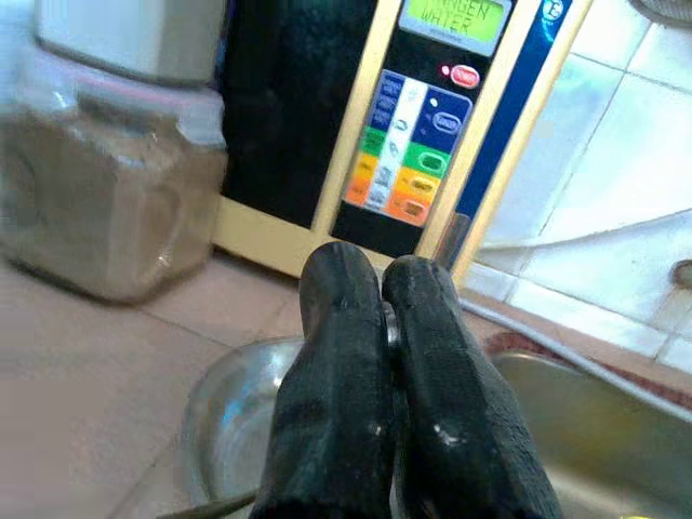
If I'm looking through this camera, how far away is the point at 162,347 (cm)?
26.9 centimetres

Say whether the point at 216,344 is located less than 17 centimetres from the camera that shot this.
no

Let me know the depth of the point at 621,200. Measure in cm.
47.1 centimetres

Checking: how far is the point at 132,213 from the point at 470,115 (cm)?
23.4 centimetres

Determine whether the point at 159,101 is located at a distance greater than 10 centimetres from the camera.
yes

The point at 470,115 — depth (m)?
0.306 metres

